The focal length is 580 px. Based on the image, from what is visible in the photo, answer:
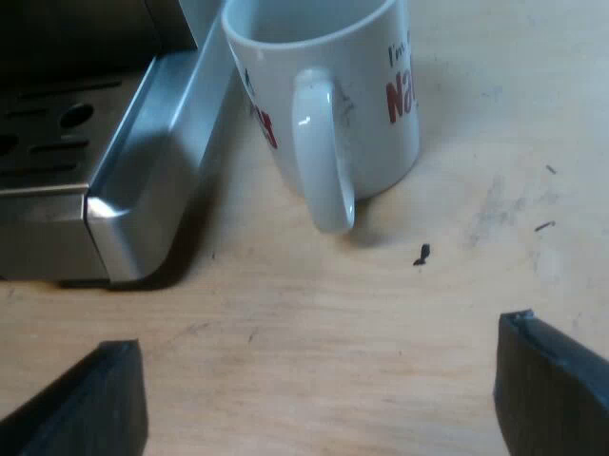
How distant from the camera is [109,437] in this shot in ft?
0.300

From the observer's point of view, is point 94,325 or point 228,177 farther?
point 228,177

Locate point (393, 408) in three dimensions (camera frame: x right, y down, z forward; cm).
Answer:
(3.1, 6.7, 22.7)

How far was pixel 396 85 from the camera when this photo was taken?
263mm

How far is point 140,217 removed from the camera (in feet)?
0.870

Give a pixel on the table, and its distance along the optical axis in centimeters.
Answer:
(284, 323), 26.4 centimeters

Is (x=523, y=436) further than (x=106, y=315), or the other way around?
(x=106, y=315)

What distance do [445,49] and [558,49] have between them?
6.6 cm

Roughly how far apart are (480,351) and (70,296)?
0.671 ft

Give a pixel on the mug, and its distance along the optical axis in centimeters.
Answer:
(352, 104), 25.4 centimeters

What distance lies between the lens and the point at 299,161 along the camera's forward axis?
0.767 ft

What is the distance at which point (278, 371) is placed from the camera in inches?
9.80

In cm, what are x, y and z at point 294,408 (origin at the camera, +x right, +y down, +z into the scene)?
(-0.8, 6.9, 23.7)

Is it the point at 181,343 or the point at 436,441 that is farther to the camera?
the point at 181,343

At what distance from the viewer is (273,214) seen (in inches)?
12.20

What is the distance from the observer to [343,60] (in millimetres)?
239

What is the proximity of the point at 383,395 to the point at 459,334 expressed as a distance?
41 millimetres

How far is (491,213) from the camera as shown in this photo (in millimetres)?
280

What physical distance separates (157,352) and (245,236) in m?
0.074
